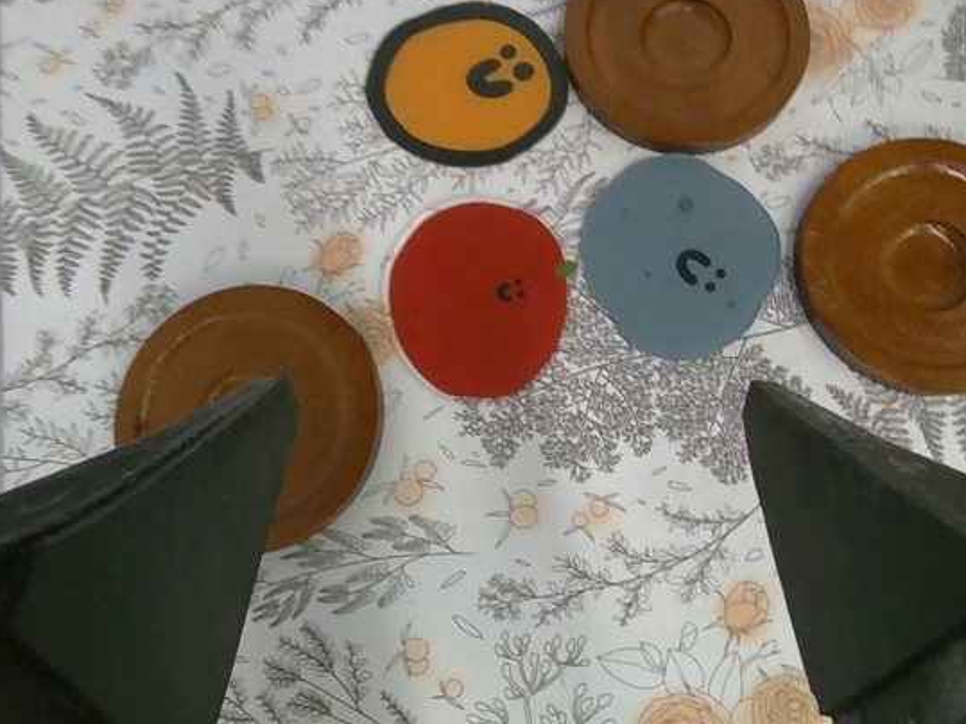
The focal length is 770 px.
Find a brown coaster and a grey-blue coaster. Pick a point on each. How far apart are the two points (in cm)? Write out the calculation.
Brown coaster: at (932, 262), depth ≈ 32.2 cm
Grey-blue coaster: at (678, 232), depth ≈ 33.2 cm
Gap across the image ≈ 10.6 cm
Depth gap = 33.2 − 32.2 = 1.0 cm
Straight-line distance = √(gap across the image² + depth gap²) = √(10.6² + 1.0²) = 10.6 cm
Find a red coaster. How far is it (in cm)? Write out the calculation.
Location: (477, 267)
Opposite edges: (478, 203), (478, 396)
Span in pixels = 396 − 203 = 193 px
Physical span ≈ 8.4 cm
Distance = focal length × physical span / span in pixels = 770 × 8.4 / 193 = 33.5 cm
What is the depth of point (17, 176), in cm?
35.1
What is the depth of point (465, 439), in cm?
31.7
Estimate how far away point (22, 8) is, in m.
0.371
